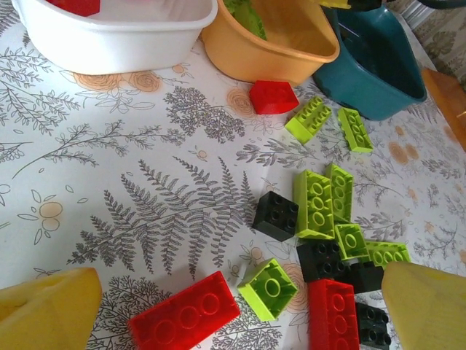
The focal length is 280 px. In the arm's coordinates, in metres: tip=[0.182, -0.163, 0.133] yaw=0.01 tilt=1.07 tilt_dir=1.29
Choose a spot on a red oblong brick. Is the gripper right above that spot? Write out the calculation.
Red oblong brick: pixel (185, 315)
Going straight down, the gripper lands at: (164, 309)
Error right in the image ≈ 0.014 m
Error up in the image ≈ -0.003 m
Image right, in the arm's axes = (cos(yaw), sin(yaw)) = (cos(0.01), sin(0.01)) = (1.000, 0.010)
Image up, in the arm's axes = (-sin(yaw), cos(yaw)) = (-0.010, 1.000)
Move = error right × image right + error up × image up = 0.014 × (1.000, 0.010) + (-0.003) × (-0.010, 1.000) = (0.014, -0.003) m
New position = tip + move = (0.182, -0.163) + (0.014, -0.003) = (0.196, -0.166) m
Length of the move = √(0.014² + (-0.003)²) = 0.014 m
Lined up (within 0.02 m)? 0.014 < 0.02, so yes
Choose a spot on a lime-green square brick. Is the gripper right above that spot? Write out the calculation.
Lime-green square brick: pixel (269, 288)
Going straight down, the gripper lands at: (164, 309)
Error right in the image ≈ 0.079 m
Error up in the image ≈ 0.018 m
Image right, in the arm's axes = (cos(yaw), sin(yaw)) = (cos(0.01), sin(0.01)) = (1.000, 0.010)
Image up, in the arm's axes = (-sin(yaw), cos(yaw)) = (-0.010, 1.000)
Move = error right × image right + error up × image up = 0.079 × (1.000, 0.010) + 0.018 × (-0.010, 1.000) = (0.079, 0.019) m
New position = tip + move = (0.182, -0.163) + (0.079, 0.019) = (0.261, -0.144) m
Length of the move = √(0.079² + 0.019²) = 0.081 m
Lined up (within 0.02 m)? 0.081 ≥ 0.02, so no
